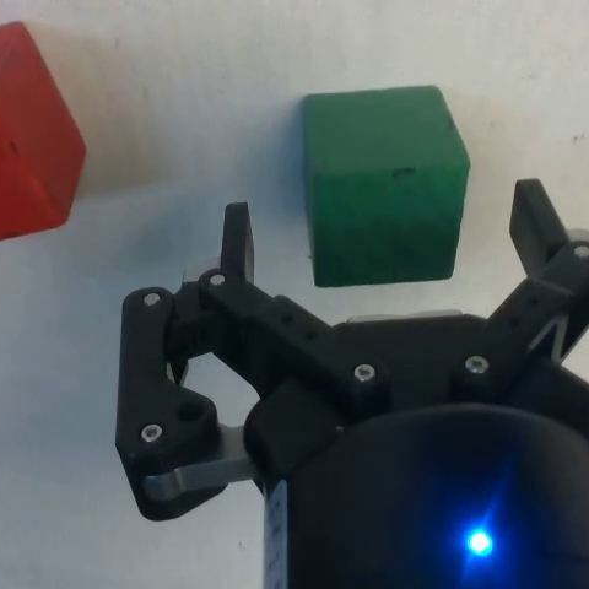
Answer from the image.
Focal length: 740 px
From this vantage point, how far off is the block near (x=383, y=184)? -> 9.2 inches
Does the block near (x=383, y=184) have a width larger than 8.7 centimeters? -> no
